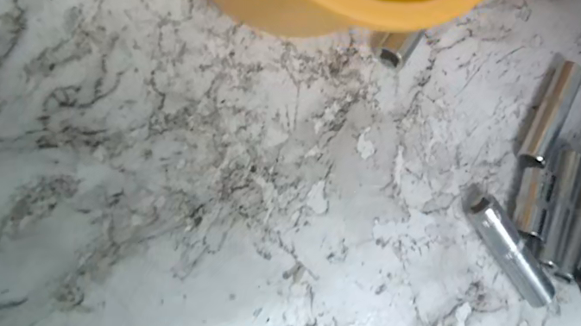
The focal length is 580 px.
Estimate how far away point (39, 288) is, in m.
0.146
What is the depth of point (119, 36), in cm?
16.2
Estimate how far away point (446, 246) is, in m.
0.210
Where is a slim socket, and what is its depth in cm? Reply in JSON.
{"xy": [554, 108], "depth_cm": 23.1}
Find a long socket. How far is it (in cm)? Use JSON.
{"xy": [502, 241], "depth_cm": 21.1}
